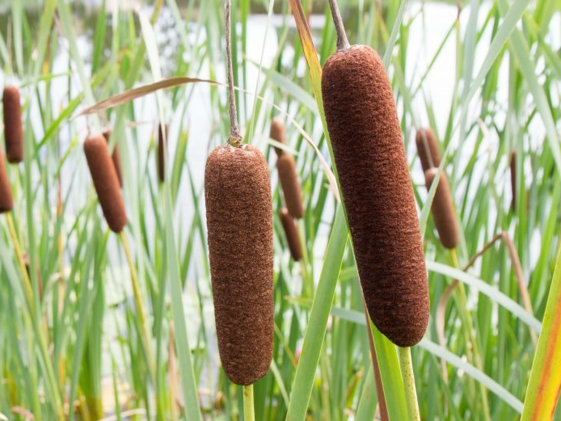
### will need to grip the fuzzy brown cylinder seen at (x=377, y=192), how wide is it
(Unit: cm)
Probably around 3.1cm.

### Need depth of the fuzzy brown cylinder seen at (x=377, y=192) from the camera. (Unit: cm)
The depth is 44.5cm.

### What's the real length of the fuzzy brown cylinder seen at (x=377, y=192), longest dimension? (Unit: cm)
It's about 13.8cm long.

